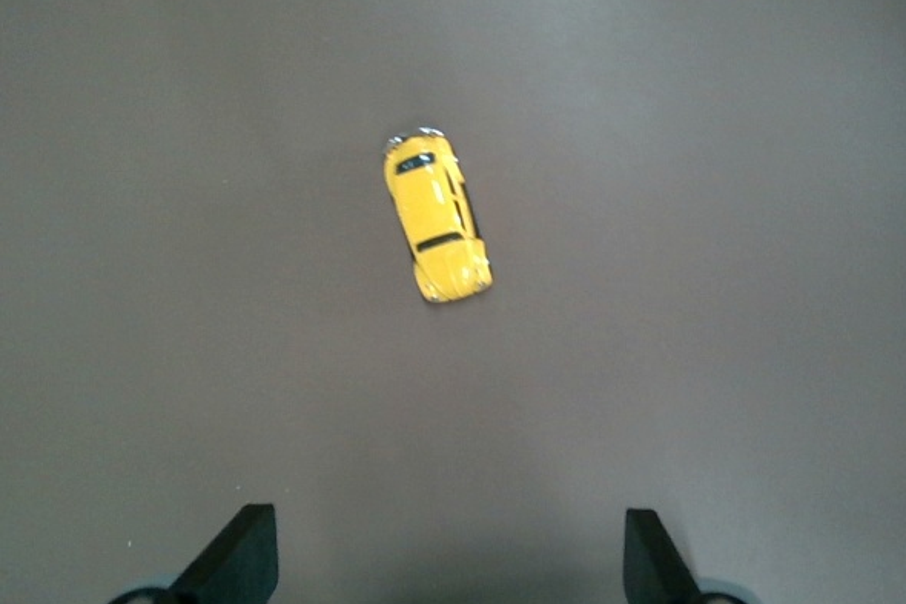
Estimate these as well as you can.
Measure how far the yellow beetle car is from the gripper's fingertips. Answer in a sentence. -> The straight-line distance between the gripper tips and the yellow beetle car is 234mm.
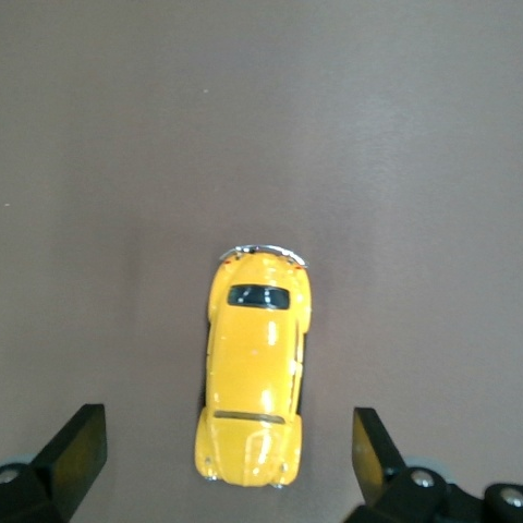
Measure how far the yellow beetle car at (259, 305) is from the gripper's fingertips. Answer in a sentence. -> The straight-line distance between the gripper tips and the yellow beetle car is 45mm.
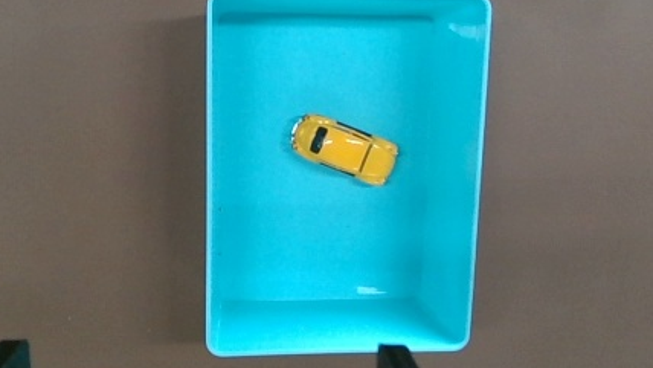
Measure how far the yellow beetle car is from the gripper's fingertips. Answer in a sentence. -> The straight-line distance between the gripper tips and the yellow beetle car is 430mm.
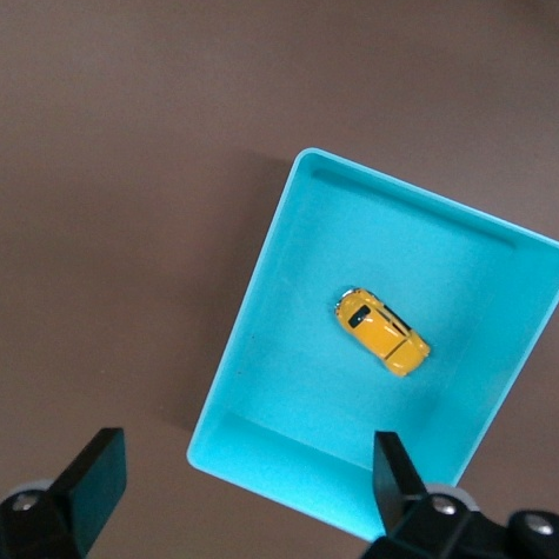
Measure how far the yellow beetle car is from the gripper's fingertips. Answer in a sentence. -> The straight-line distance between the gripper tips and the yellow beetle car is 315mm.
